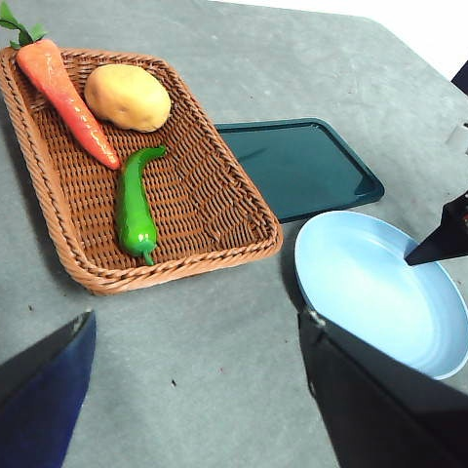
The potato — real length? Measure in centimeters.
Approx. 9.0 cm.
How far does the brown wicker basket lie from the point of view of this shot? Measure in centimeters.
Approx. 29.7 cm.
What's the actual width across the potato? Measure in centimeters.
Approx. 6.4 cm.
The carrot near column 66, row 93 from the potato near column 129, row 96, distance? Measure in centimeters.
Approx. 6.1 cm.
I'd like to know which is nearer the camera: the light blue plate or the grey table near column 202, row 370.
The grey table.
